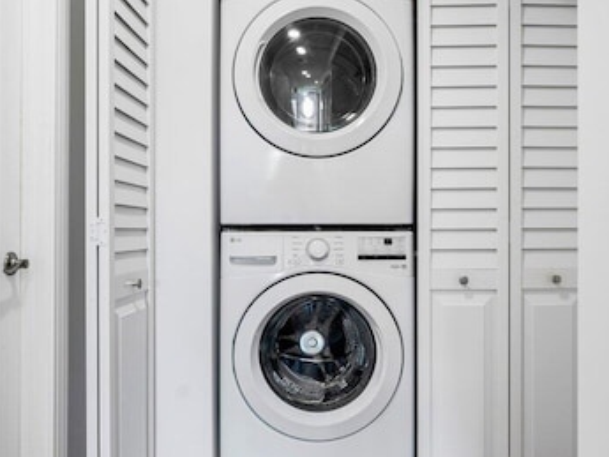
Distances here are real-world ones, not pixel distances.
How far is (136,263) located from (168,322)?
0.28 metres

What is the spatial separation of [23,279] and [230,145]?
2.57ft

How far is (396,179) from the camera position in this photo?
2.13 meters

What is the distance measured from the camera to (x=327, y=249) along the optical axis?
213 centimetres

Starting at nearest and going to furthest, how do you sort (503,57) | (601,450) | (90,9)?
(601,450)
(90,9)
(503,57)

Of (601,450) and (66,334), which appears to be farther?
(66,334)

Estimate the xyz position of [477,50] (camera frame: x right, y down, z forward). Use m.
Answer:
(0.59, -0.60, 2.05)

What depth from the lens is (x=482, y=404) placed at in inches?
80.7

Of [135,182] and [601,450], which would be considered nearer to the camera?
[601,450]

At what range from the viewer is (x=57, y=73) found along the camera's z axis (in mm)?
1806

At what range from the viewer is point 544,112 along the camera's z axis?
2049 mm

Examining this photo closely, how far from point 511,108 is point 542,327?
2.46 ft

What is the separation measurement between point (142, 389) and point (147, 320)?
0.22 m

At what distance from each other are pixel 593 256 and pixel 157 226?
1628 millimetres

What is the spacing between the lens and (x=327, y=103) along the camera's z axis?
2.25 metres

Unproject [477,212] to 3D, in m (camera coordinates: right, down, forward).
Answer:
(0.59, -0.05, 2.06)

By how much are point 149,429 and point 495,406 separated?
3.81 ft

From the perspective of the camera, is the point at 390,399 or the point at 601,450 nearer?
the point at 601,450

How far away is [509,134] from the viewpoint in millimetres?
2045

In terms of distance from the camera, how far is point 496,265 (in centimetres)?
205

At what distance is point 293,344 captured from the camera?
223 cm

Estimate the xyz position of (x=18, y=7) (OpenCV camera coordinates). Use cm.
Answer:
(-79, -61, 178)

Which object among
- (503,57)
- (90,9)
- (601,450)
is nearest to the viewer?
(601,450)
